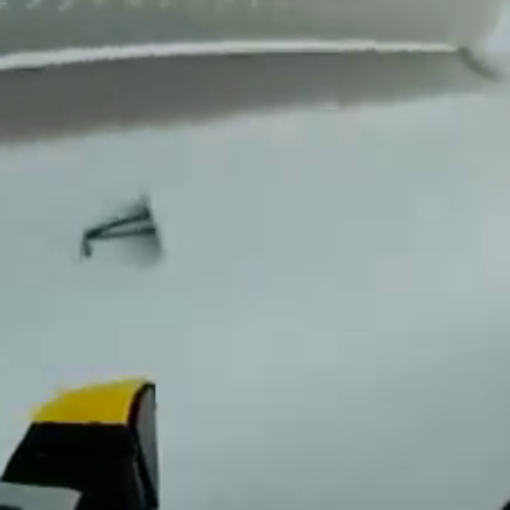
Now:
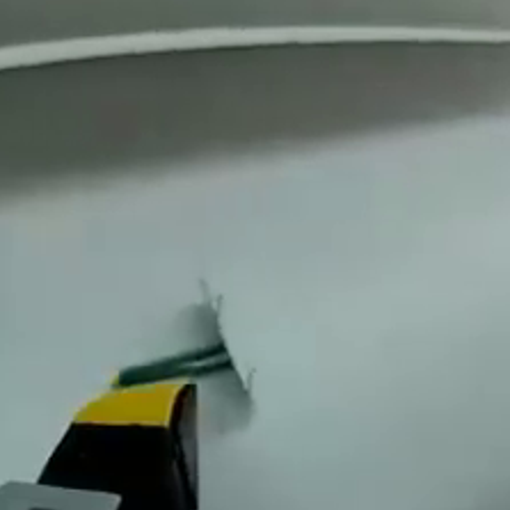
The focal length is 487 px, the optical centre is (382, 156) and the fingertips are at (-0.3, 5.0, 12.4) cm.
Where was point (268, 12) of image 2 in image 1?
[204, 31]
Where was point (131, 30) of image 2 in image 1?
[102, 44]
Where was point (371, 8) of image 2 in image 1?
[288, 26]
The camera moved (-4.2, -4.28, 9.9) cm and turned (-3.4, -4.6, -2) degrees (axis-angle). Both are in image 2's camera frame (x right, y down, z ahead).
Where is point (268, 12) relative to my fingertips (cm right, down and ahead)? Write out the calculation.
Match in image 1: (204, 31)
Lens distortion: too large to triangulate
Depth by eye ≈ 26.0 cm
Right of the camera ≈ -6.4 cm
Down from the camera ≈ -8.1 cm
From the fingertips = (right, down, depth) − fingertips = (-6.4, -8.1, 26.0) − (-0.3, 5.0, 12.4) = (-6.1, -13.1, 13.6) cm
Between the fingers? no
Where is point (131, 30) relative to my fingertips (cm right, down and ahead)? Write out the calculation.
Match in image 1: (102, 44)
Lens distortion: too large to triangulate
Depth by eye ≈ 21.8 cm
Right of the camera ≈ -12.8 cm
Down from the camera ≈ -6.4 cm
From the fingertips = (right, down, depth) − fingertips = (-12.8, -6.4, 21.8) − (-0.3, 5.0, 12.4) = (-12.5, -11.4, 9.4) cm
Between the fingers? no
